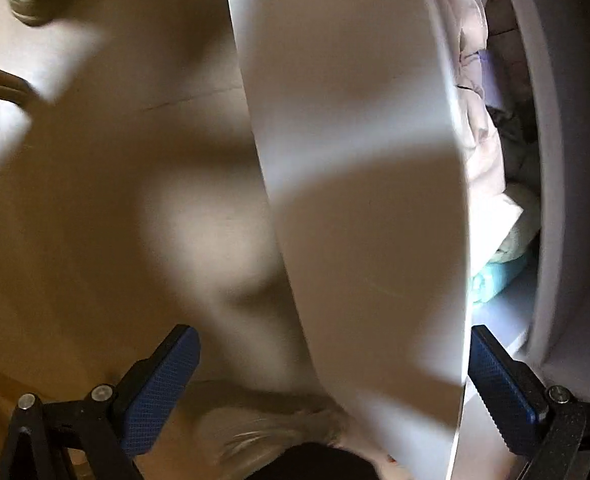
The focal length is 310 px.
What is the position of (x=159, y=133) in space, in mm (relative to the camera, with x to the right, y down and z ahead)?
(-90, -68, 183)

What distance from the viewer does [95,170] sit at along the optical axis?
0.573 feet

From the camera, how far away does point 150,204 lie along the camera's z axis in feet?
0.64

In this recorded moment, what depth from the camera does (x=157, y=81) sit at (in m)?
0.17

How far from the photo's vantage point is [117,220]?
18.9 cm

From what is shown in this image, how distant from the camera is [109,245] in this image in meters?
0.19

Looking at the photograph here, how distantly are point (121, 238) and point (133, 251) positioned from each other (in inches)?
0.48

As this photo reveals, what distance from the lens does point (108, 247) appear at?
192 mm

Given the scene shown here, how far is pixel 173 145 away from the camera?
18.7 cm

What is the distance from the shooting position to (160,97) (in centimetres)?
17.5

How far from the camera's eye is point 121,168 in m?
0.18

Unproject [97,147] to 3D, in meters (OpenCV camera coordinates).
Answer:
(-0.134, -0.059, 0.171)

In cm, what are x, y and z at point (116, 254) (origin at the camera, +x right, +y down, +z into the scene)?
(-12.7, 1.1, 19.5)
